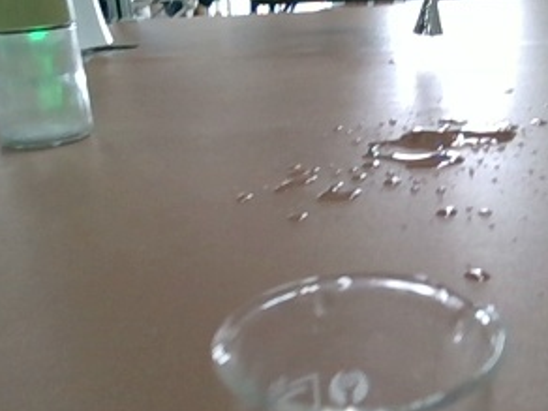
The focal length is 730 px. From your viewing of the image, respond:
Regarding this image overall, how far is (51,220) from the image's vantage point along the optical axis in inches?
15.25

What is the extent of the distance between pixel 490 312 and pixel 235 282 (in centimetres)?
10.4

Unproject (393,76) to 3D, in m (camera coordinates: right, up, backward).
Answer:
(0.123, 0.133, -0.748)

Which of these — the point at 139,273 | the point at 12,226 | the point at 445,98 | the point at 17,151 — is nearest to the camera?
the point at 139,273

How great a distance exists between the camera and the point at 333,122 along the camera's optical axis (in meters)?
0.557

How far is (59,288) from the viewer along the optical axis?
303mm

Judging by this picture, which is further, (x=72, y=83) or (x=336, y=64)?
(x=336, y=64)

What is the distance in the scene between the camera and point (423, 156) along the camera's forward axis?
1.477 ft

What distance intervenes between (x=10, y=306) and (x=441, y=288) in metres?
0.168

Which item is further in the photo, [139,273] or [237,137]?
[237,137]

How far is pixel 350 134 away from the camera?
0.520m

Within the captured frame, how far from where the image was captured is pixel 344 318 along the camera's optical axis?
0.679ft

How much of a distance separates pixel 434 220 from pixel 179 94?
0.435 meters

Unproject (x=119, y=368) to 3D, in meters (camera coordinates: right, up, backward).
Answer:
(-0.050, -0.053, -0.237)

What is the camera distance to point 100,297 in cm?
29.2

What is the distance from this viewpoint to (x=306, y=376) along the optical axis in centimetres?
18.6

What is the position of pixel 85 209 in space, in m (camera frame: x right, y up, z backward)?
(-0.102, -0.002, -0.404)

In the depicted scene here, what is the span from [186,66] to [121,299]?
26.05 inches

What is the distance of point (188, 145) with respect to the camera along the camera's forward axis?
1.721 feet

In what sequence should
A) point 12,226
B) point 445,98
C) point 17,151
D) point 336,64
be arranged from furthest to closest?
point 336,64 → point 445,98 → point 17,151 → point 12,226

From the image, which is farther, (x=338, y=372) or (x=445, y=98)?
(x=445, y=98)

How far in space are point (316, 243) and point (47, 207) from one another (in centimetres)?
16.6

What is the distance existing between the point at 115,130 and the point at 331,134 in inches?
7.10
